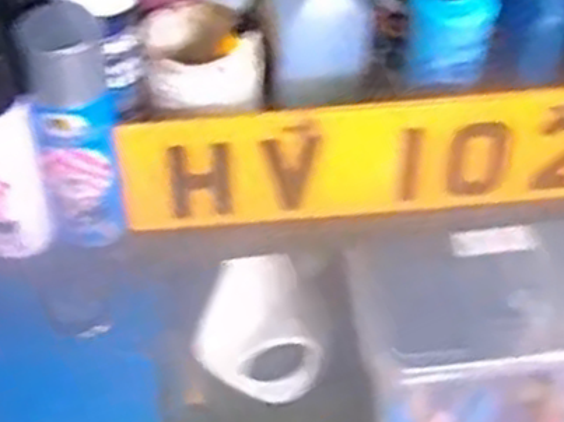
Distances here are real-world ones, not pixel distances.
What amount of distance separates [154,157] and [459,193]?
266 millimetres

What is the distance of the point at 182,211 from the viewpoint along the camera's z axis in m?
0.852

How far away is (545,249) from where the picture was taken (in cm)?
98.0

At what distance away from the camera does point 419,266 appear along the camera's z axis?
96.8cm

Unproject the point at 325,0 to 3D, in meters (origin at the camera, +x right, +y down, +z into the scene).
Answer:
(0.036, -0.175, 0.829)

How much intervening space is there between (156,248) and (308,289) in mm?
237

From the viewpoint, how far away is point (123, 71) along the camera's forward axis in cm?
79.3

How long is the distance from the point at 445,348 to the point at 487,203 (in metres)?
0.145

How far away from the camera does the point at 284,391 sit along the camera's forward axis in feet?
3.597

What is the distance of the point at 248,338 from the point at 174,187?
299 mm

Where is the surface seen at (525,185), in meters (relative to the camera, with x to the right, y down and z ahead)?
(0.211, -0.022, 0.873)

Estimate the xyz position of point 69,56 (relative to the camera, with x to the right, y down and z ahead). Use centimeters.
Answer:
(-15.1, -11.0, 70.0)

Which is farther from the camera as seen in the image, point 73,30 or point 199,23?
point 199,23

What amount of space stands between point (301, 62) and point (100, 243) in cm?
23.9

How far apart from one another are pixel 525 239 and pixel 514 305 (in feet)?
0.231

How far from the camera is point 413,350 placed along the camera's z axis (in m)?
0.917

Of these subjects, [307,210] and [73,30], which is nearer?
[73,30]

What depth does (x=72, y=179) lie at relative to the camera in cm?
77.9

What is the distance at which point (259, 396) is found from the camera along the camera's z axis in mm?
1097

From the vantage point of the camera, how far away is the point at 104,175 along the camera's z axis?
0.786 metres
